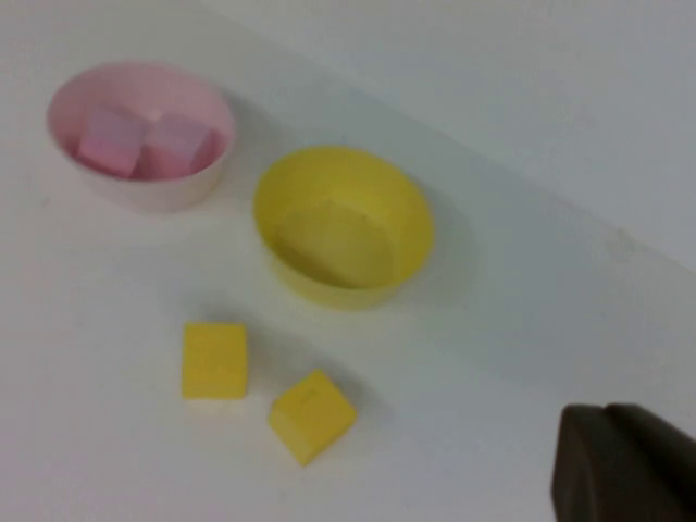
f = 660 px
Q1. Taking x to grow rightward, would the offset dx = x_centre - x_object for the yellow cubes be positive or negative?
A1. Positive

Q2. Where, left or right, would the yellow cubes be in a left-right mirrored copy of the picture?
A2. Right

